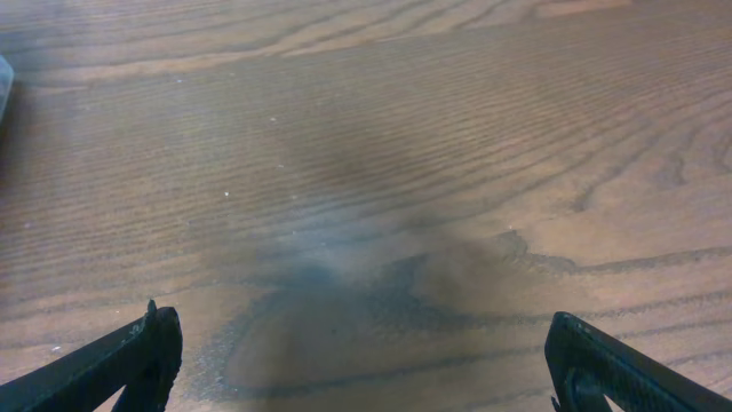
Query: How far away from the viewer does point 523,270 sit? Use cm.
Result: About 20.2 centimetres from the camera.
Query: How far back from the lens is point 238,255? Use cm.
Result: It's about 20.1 centimetres away.
Query: Do you think point 368,268 or point 108,129 is closer to the camera?
Result: It looks like point 368,268 is nearer.
Query: Give an estimate of the distance between point 368,268 and point 645,223. Use cm.
Result: My estimate is 16.8 centimetres.
Query: If you measured straight from point 367,96 to point 108,129 with a ruler, what would you get? Use cm.
Result: Looks like 17.4 centimetres.
Query: Give me the depth of point 645,223. Use cm.
Result: Estimated at 21.9 centimetres.
Query: Along the viewing direction, how far away is point 367,96? Use cm.
Result: Depth: 26.4 centimetres.
